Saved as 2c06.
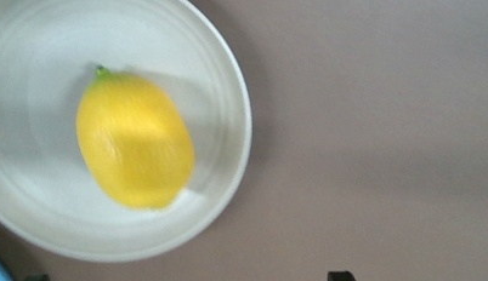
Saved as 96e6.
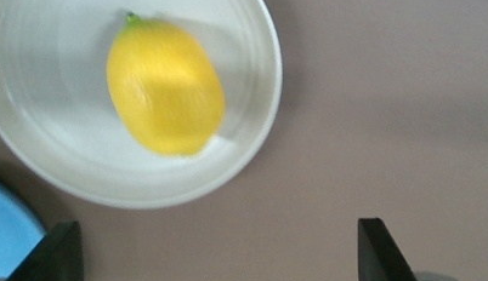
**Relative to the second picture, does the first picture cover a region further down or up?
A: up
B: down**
A: up

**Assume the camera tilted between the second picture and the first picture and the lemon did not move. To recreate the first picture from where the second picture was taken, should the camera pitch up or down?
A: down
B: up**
B: up

